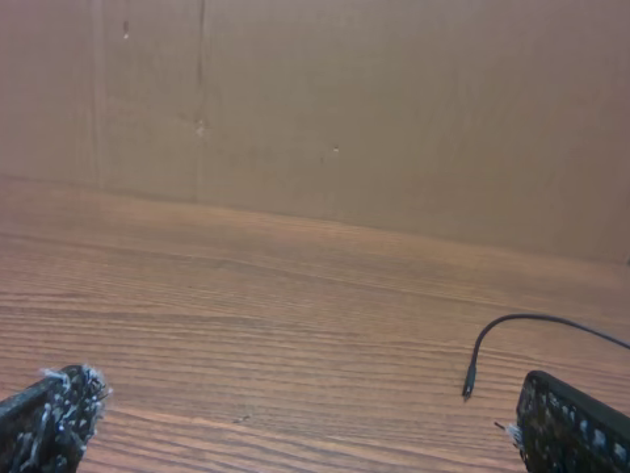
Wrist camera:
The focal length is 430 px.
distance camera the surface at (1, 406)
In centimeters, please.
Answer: ~7.0cm.
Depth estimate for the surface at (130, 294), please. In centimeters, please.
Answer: ~41.5cm.
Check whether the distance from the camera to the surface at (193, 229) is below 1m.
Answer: Yes.
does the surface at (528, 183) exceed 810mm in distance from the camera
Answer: No.
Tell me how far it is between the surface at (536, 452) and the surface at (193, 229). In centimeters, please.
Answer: ~51.6cm.
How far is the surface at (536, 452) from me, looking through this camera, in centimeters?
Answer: ~8.8cm.
